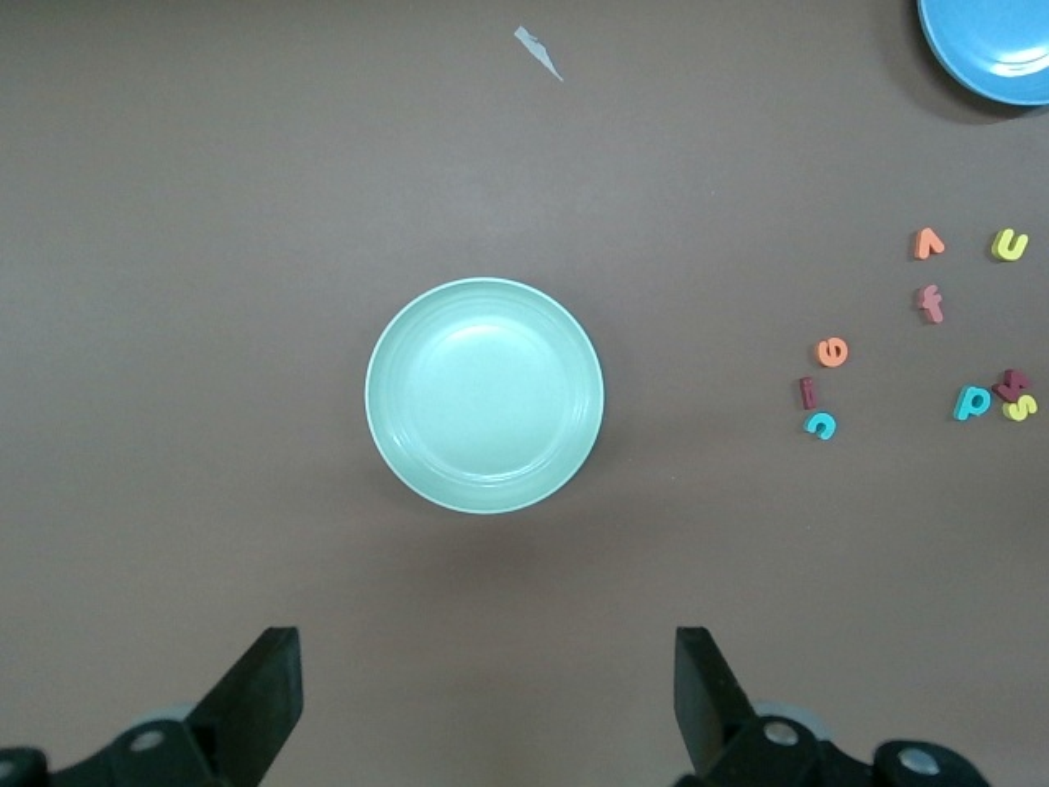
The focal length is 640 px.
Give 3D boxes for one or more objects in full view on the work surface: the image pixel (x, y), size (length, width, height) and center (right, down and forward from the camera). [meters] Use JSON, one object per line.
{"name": "mint green plate", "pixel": [484, 395], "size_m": [0.192, 0.192, 0.021], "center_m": [-0.034, 0.003, 0.543]}

